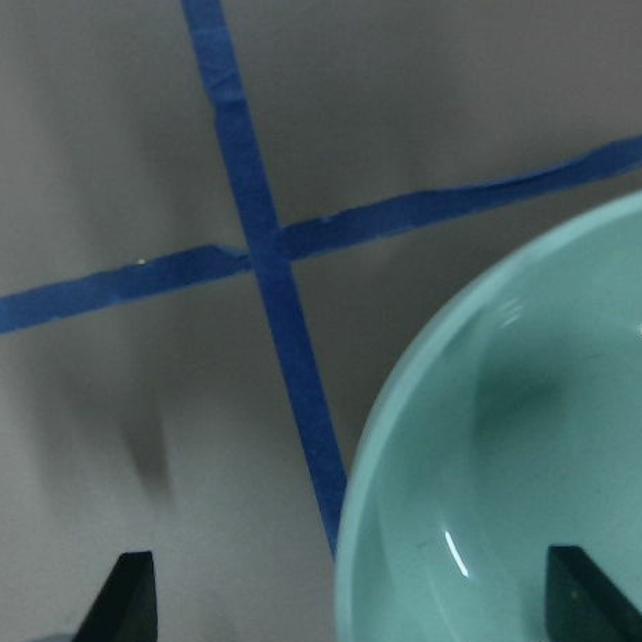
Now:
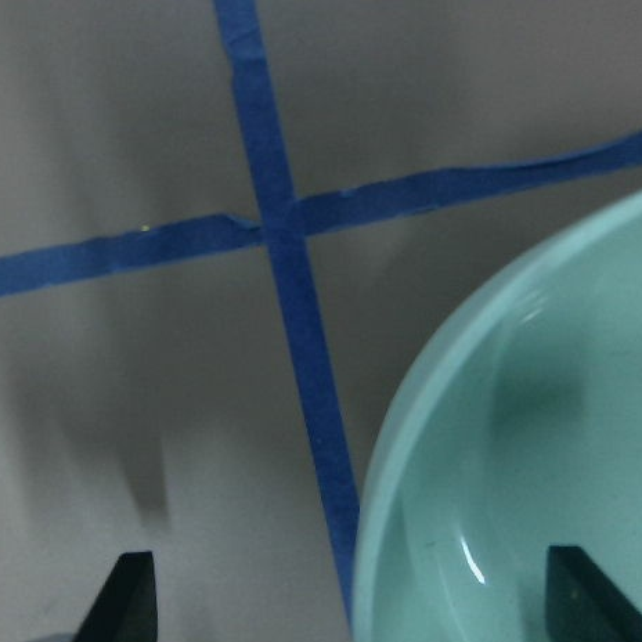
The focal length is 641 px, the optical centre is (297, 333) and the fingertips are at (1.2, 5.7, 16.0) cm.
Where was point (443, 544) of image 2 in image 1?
[433, 544]
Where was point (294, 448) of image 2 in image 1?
[290, 462]
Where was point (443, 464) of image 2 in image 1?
[428, 467]
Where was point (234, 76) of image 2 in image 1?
[217, 118]
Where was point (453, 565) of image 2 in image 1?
[442, 564]
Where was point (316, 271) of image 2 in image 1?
[302, 294]
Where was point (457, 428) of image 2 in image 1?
[440, 433]
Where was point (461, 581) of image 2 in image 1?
[451, 580]
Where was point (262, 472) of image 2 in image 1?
[261, 482]
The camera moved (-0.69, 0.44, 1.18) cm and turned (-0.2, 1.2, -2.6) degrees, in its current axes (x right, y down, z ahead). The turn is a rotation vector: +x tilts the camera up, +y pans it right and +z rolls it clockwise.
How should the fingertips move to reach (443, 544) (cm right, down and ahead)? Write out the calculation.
In image 1: (433, 544)
Lens distortion: small
Without the rotation = (433, 544) rotated by (0.2, -1.2, 2.6) degrees = (409, 546)
Shift in x = 409 - 443 = -34 px
Pixels from centre = 409 - 297 = 112 px
Depth = (focal length · move right - pixels from centre · move ahead) / shift = (641 · (-0.69) - 112 · 1.18) / (-34) = (-442.29 - 132.16) / (-34) = -574.45 / (-34) = 16.9 cm
Right of the camera = (x - centre x) · depth / focal length = (443 - 297) · 16.9 / 641 = 3.8 cm
Down from the camera = (y - centre y) · depth / focal length = (544 - 333) · 16.9 / 641 = 5.6 cm
From the fingertips = (right, down, depth) - fingertips = (3.8, 5.6, 16.9) - (1.2, 5.7, 16.0) = (2.6, -0.1, 0.9) cm
Would the fingertips close on that exact spot? maybe
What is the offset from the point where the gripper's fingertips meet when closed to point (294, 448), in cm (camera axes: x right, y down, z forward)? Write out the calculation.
In image 1: (290, 462)
Lens distortion: small
Without the rotation = (290, 462) rotated by (0.2, -1.2, 2.6) degrees = (271, 459)
Shift in x = 271 - 294 = -23 px
Pixels from centre = 271 - 297 = -26 px
Depth = (focal length · move right - pixels from centre · move ahead) / shift = (641 · (-0.69) - (-26) · 1.18) / (-23) = (-442.29 - (-30.68)) / (-23) = -411.61 / (-23) = 17.9 cm
Right of the camera = (x - centre x) · depth / focal length = (294 - 297) · 17.9 / 641 = -0.1 cm
Down from the camera = (y - centre y) · depth / focal length = (448 - 333) · 17.9 / 641 = 3.2 cm
From the fingertips = (right, down, depth) - fingertips = (-0.1, 3.2, 17.9) - (1.2, 5.7, 16.0) = (-1.3, -2.5, 1.9) cm
Would the fingertips close on that exact spot? no
